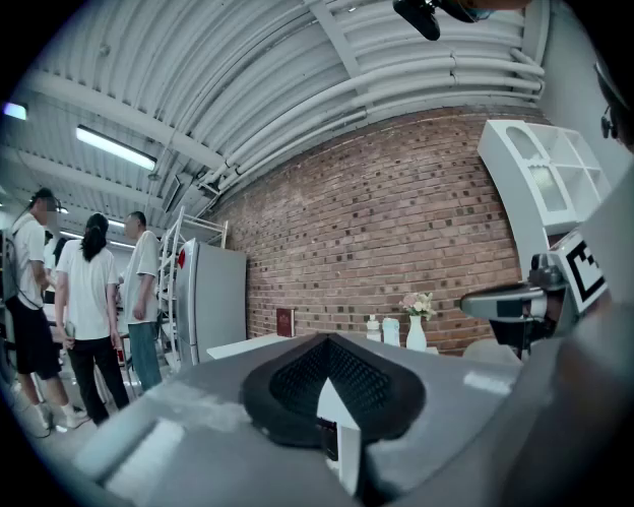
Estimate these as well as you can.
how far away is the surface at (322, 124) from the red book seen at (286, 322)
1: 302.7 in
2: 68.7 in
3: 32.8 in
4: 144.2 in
2
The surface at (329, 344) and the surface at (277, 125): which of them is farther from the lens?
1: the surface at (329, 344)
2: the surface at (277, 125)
2
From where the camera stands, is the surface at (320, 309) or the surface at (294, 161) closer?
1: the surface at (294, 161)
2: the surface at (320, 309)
2
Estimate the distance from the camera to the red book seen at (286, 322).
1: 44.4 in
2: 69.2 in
1
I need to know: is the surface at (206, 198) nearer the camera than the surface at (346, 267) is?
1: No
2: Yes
1
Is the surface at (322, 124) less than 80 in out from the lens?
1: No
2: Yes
2
